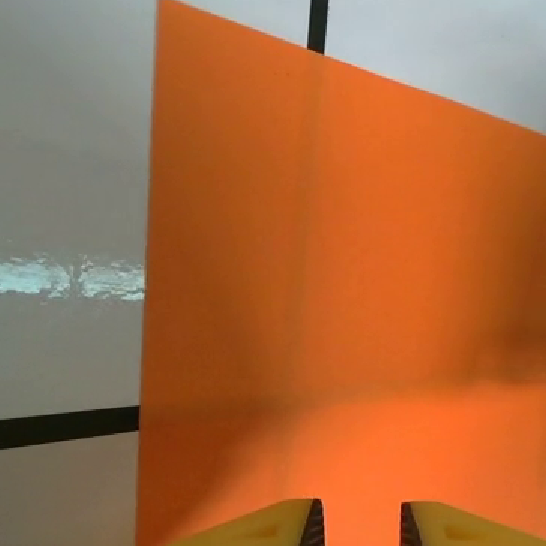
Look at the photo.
Prompt: would 7.7 centimetres of forward travel leave the gripper short of the orange sheet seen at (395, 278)
(A) No (B) Yes
Response: A

Prompt: How far left/right must the TCP travel to sit in line with the orange sheet?
Response: 0.7 centimetres right.

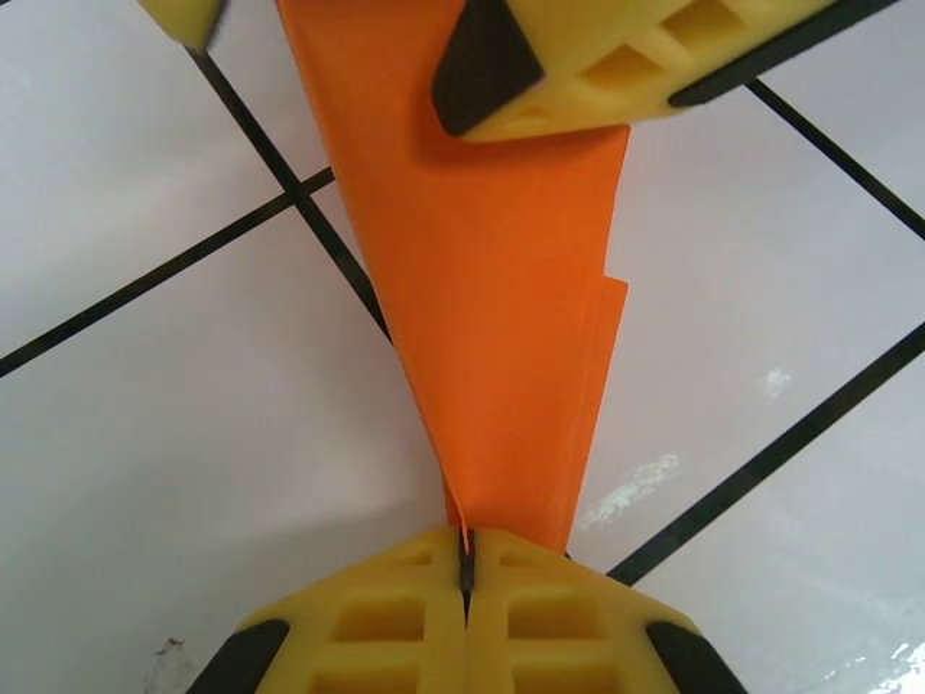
Prompt: would 7 centimetres of forward travel leave the gripper short of the orange sheet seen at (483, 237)
(A) No (B) Yes
Response: A

Prompt: How far left/right must the TCP travel to sit in line with the orange sheet?
Response: 0.3 centimetres right.

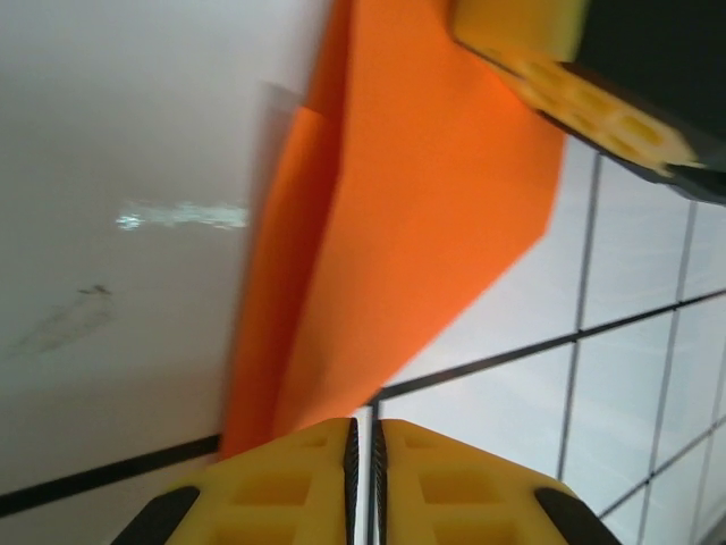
Prompt: would 3 centimetres of forward travel leave the gripper short of the orange sheet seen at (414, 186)
(A) Yes (B) No
Response: A

Prompt: How far left/right must the TCP travel to sit in line with the orange sheet?
Response: 1.2 centimetres right.

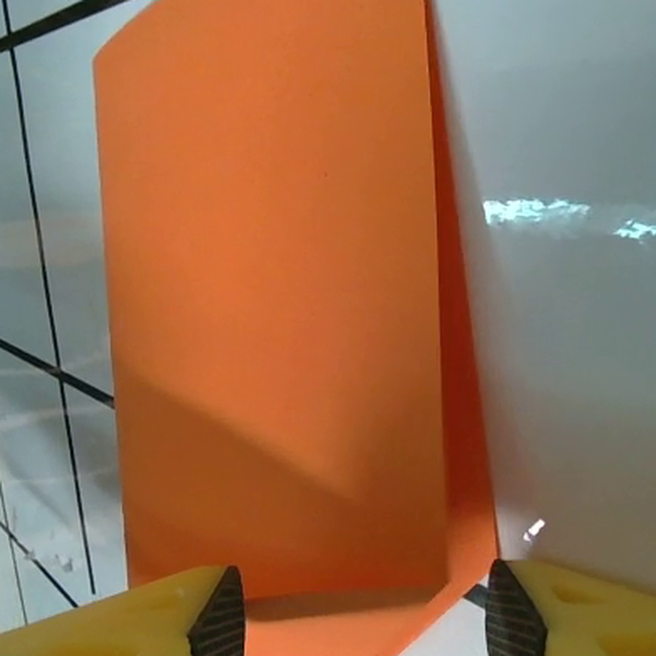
Prompt: would 5 centimetres of forward travel leave the gripper short of the orange sheet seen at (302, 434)
(A) No (B) Yes
Response: A

Prompt: How far left/right must the TCP travel to sit in line with the orange sheet?
Response: 1.1 centimetres left.

